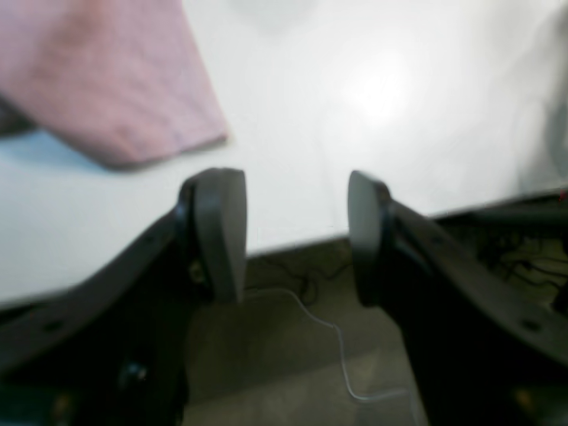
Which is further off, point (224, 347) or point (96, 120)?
Point (224, 347).
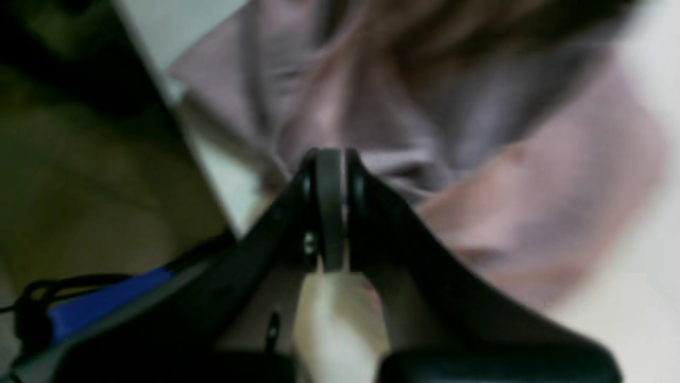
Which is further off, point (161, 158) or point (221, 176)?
Point (161, 158).
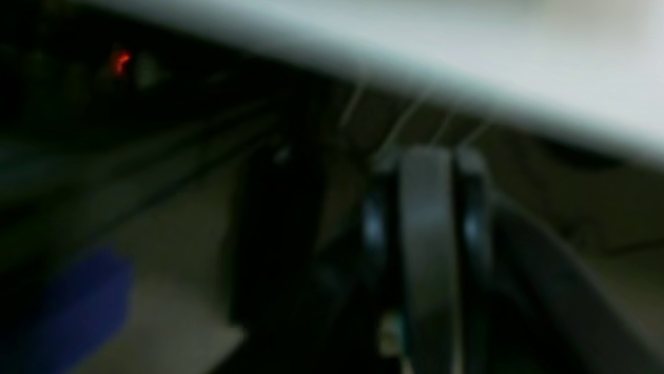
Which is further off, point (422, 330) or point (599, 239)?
Point (599, 239).
